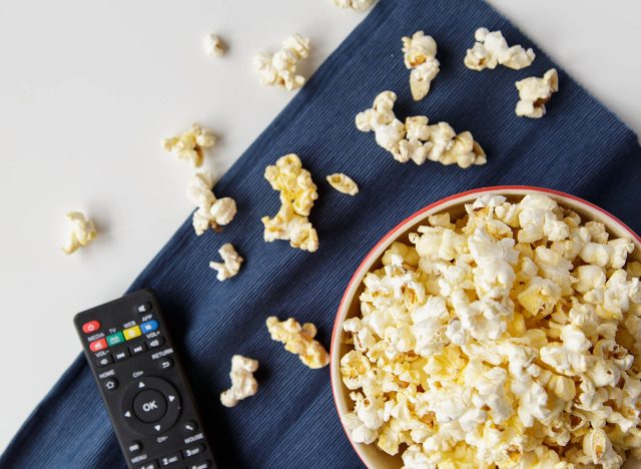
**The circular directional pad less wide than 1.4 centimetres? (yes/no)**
no

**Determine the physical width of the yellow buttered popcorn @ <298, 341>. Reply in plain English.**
It's about 1.6 centimetres across.

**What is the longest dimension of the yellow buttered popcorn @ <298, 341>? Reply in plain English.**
About 3.4 centimetres.

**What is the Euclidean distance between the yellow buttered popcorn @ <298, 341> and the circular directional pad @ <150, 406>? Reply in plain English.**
About 7.3 centimetres.

